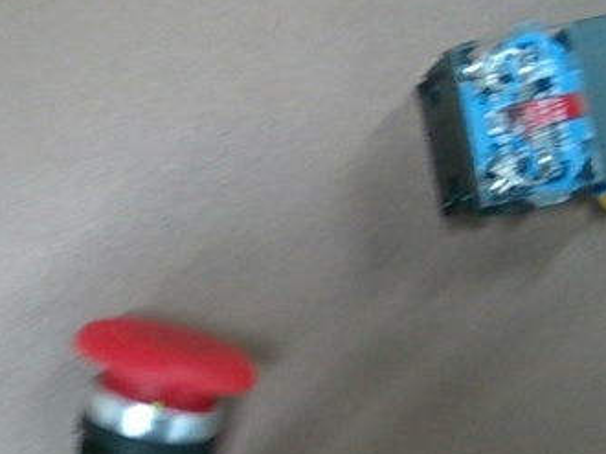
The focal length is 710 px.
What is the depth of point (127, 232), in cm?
16.9
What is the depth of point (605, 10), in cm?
16.9
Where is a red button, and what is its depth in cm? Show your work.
Pixel: (168, 363)
Edges: (76, 345), (252, 382)
Size in pixels = √((252 − 76)² + (382 − 345)²) = 180 px
Real size ≈ 3.6 cm
Depth = focal length × real size ÷ size in pixels = 710 × 3.6 ÷ 180 = 14.2 cm
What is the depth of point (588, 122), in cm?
14.2
